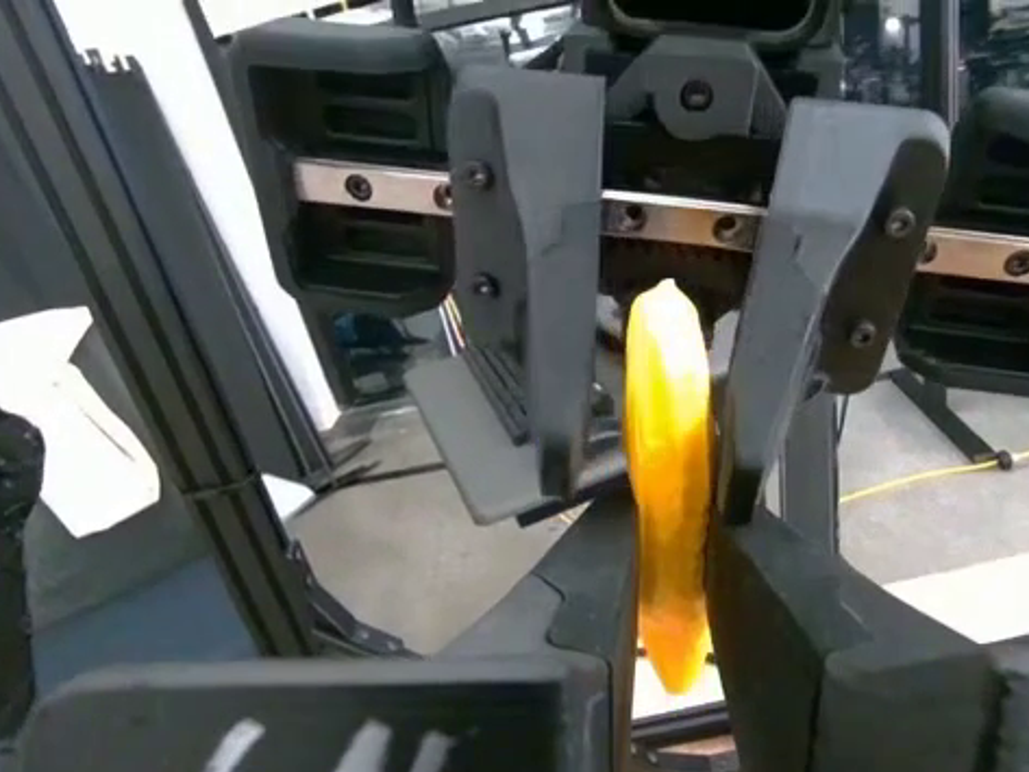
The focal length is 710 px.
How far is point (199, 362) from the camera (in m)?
0.390
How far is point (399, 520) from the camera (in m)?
2.767
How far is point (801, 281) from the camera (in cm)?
10.4
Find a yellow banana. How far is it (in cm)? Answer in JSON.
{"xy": [666, 351], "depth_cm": 10.3}
